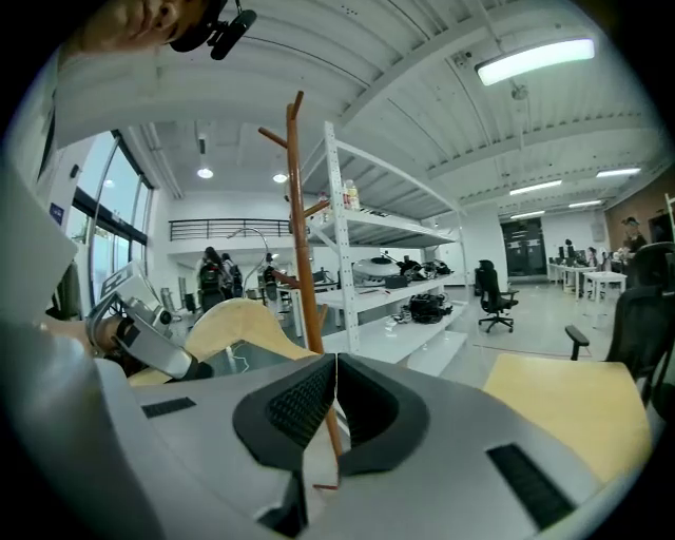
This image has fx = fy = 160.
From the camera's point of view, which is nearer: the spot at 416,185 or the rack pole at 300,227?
The rack pole at 300,227.

